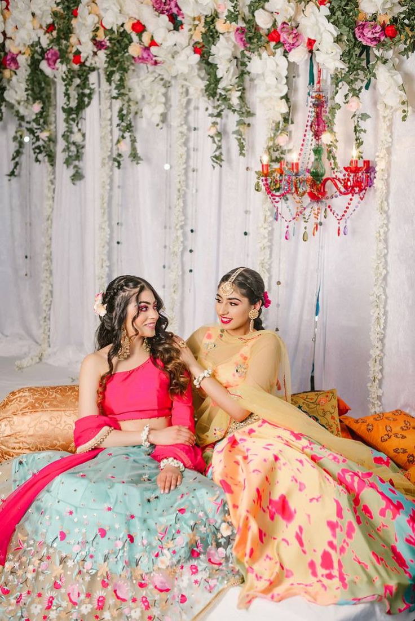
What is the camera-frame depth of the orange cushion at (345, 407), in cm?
407.8
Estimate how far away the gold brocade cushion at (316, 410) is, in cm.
379.7
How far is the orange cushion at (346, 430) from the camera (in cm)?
390.6
